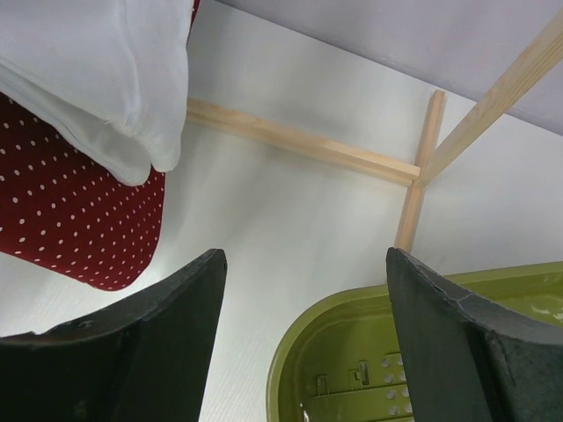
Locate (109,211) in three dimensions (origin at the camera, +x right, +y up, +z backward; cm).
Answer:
(-12.9, 0.0, -29.5)

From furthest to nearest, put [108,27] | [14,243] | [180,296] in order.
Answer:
[14,243] > [108,27] > [180,296]

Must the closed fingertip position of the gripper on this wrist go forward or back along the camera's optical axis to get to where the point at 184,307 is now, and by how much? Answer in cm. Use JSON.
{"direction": "back", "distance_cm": 4.9}

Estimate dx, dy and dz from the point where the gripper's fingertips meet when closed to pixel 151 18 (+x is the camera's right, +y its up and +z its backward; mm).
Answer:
(-81, 124, -67)

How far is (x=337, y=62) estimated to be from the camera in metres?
0.543

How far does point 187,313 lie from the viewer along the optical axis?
0.104m

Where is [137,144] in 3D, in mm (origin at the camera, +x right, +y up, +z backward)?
(-93, 43, -255)

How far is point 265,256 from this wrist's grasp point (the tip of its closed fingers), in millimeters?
320

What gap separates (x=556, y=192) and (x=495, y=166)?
3.40 inches

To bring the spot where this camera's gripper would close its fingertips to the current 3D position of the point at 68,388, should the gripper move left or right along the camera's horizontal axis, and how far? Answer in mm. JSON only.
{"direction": "left", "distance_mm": 40}

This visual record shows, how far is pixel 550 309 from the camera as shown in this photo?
1.352ft

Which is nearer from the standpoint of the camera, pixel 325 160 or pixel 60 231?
pixel 60 231

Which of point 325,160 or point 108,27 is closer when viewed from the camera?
point 108,27

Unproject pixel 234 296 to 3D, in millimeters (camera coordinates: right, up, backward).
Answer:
(-54, -101, -453)

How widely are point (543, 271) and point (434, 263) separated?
176 mm

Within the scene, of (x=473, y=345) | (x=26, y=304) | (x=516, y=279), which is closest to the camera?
(x=473, y=345)

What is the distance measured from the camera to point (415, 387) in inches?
4.21

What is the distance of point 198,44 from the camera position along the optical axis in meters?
0.553

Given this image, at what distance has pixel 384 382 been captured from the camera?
403 millimetres

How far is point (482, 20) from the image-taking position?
1.361 ft

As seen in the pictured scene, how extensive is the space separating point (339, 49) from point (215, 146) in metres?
0.231

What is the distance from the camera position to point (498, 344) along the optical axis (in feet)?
0.195

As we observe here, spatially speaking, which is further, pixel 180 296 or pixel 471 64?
pixel 471 64

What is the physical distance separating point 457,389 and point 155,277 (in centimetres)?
43.0

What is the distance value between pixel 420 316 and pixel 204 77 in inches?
20.00

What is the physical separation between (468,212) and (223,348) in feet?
1.139

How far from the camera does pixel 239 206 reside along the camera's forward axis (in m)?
0.485
